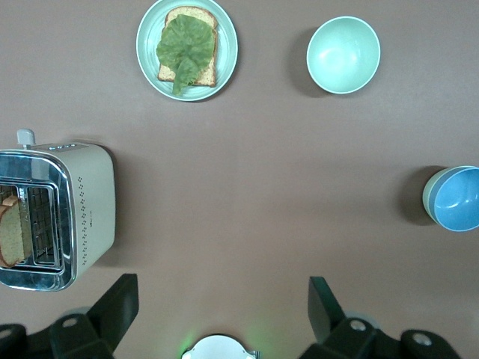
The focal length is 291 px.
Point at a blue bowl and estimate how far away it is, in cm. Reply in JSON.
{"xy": [460, 200], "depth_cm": 61.5}
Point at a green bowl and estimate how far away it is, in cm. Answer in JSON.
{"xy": [427, 196], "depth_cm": 59.3}
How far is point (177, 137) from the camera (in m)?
0.62
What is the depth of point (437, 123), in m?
0.60
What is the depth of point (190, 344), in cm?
73.8
